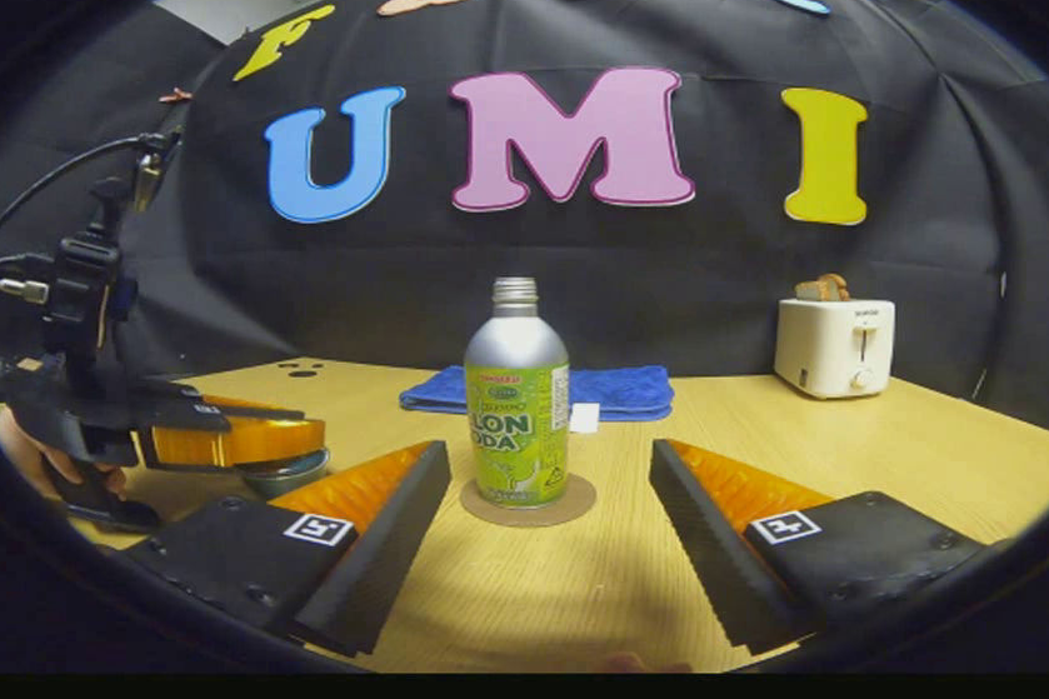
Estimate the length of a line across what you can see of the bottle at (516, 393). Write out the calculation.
True size ~ 6.2 cm
Edge pixels: (466, 395), (570, 391)
Size in pixels = sqrt((570 - 466)**2 + (395 - 391)**2) = 104 px
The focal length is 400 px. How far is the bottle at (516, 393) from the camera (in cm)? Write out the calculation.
Distance = focal length * true size / size in pixels = 400 * 6.2 / 104 = 23.8 cm
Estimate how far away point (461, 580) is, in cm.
16.2
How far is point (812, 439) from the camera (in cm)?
30.8
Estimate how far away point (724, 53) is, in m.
0.47
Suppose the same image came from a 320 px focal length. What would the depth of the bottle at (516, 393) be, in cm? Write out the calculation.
Distance = focal length * true size / size in pixels = 320 * 6.2 / 104 = 19.1 cm
